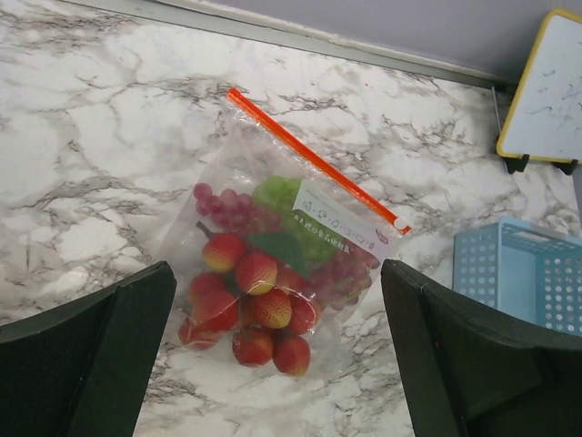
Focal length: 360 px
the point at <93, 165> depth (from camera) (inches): 14
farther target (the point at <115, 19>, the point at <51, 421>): point at <115, 19>
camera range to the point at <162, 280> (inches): 5
